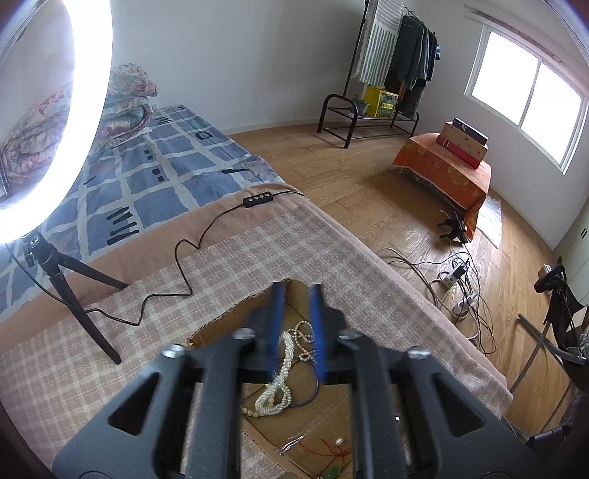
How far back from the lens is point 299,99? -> About 1727 millimeters.
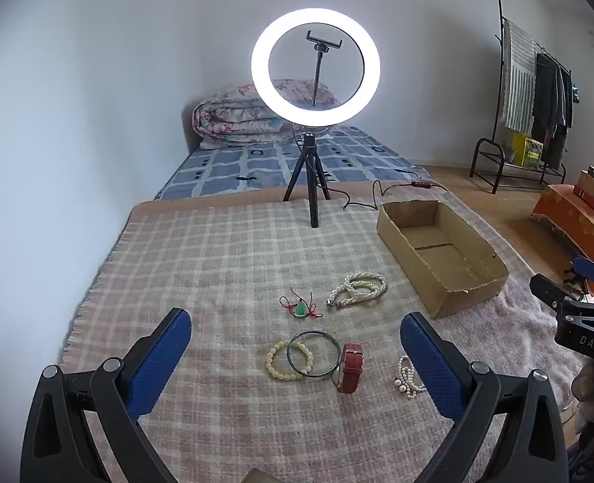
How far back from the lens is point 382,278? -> About 410 millimeters.
